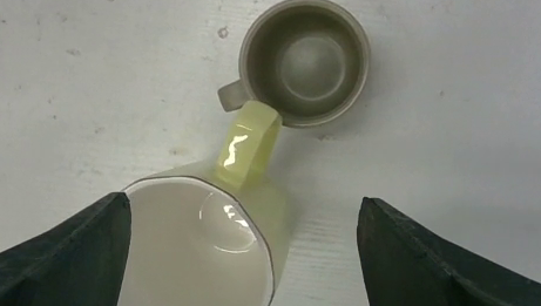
How much distance separates the camera from the spot at x=68, y=59? Reply in plain English. Maybe 33.3 cm.
Estimate the true distance between the spot at x=495, y=79 and the spot at x=168, y=219. Reply in plain English. My estimate is 20.1 cm.
Is the spot at x=168, y=219 nearer to the point the photo was taken from than the spot at x=112, y=285? Return a boolean. false
How far does the spot at x=285, y=188 lie from the point of view of this shot? Reply in plain English. It's 32.0 cm away.
How far apart, point to point, are the spot at x=285, y=188 and the spot at x=68, y=59? Reply in plain English. About 16.8 cm, straight-line.
Check: the spot at x=370, y=194 nearer than 16 cm to camera? Return a boolean. false
the camera and the spot at x=495, y=79 less than 60 cm apart? Return a boolean. true
the depth at the spot at x=189, y=20? Reply in plain English. Around 31.8 cm.
